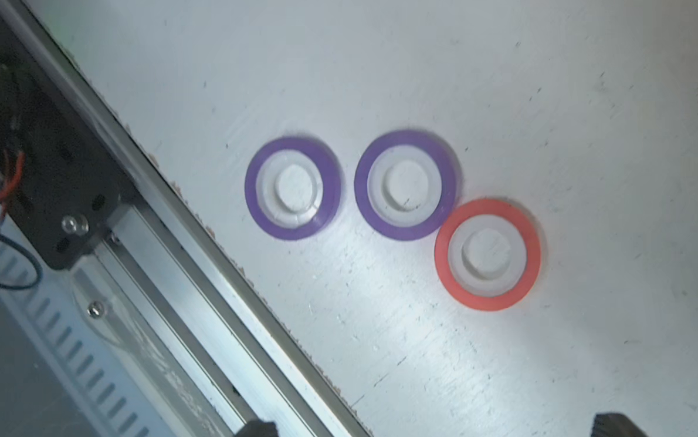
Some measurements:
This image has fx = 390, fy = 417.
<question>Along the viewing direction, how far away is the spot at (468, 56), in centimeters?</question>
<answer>About 19.3 cm</answer>
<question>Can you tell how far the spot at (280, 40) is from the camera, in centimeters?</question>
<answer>About 22.1 cm</answer>
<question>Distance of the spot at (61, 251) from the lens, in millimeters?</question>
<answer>About 261 mm</answer>
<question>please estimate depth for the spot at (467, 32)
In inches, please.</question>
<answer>About 7.6 in</answer>
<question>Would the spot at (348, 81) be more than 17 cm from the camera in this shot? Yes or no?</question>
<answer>Yes</answer>
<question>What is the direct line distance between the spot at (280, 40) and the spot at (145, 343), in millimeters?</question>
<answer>About 185 mm</answer>
